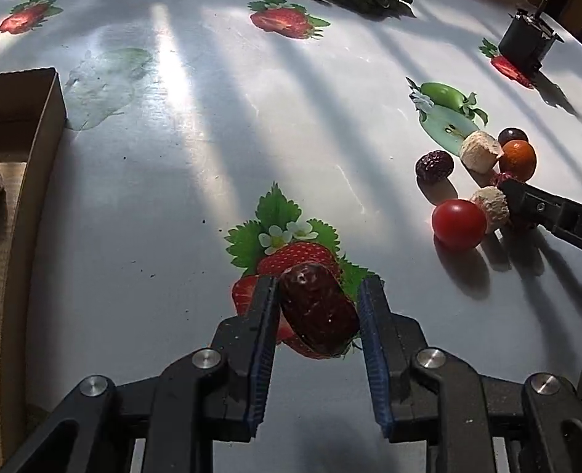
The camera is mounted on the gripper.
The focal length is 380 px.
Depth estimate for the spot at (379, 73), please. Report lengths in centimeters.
28.6
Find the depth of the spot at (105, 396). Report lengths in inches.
2.7
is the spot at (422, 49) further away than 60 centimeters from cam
No.
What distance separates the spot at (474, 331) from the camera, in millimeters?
185
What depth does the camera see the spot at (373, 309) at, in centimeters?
10.0
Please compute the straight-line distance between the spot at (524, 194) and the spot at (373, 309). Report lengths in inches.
5.8
